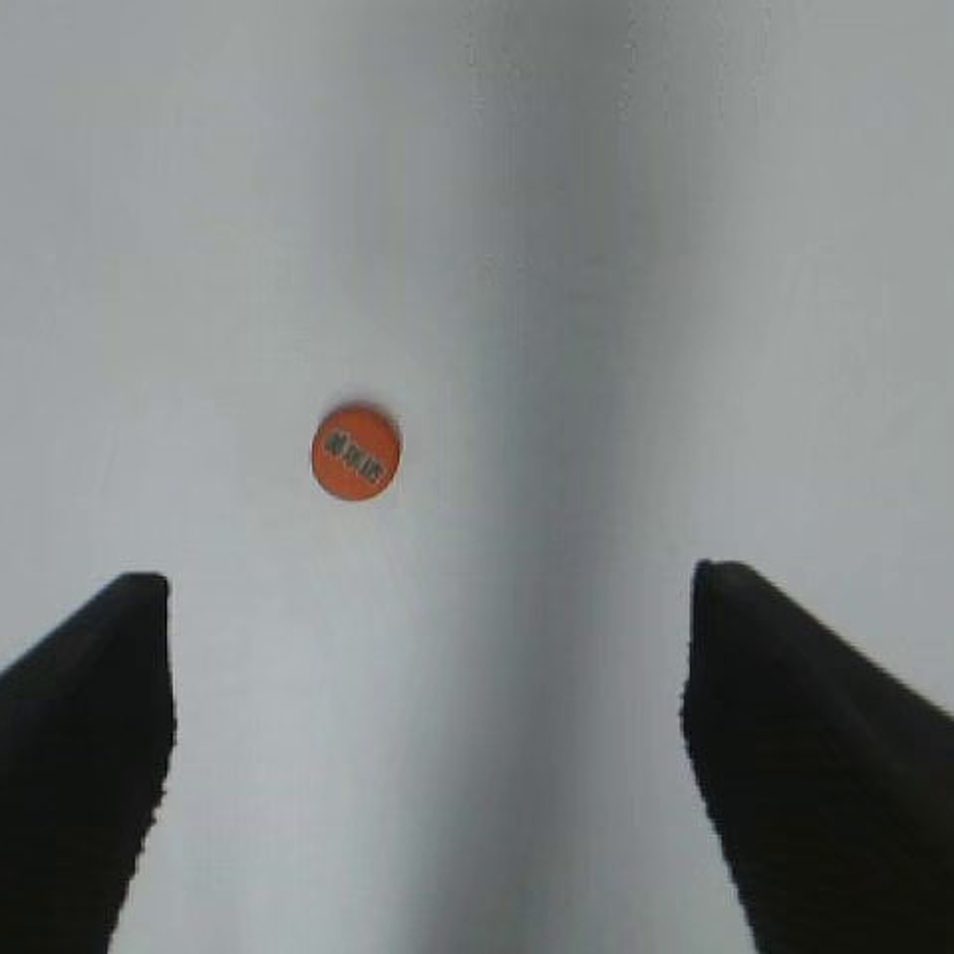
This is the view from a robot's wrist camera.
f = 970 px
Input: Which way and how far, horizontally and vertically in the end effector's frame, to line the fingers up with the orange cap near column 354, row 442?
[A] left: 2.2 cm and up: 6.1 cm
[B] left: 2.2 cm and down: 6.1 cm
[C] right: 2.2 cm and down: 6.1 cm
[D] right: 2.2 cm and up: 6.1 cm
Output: B
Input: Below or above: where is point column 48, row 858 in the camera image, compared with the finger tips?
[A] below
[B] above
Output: A
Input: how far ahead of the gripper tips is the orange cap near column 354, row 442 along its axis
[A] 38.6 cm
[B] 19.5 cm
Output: B
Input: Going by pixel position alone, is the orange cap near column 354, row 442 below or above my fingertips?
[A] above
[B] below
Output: A
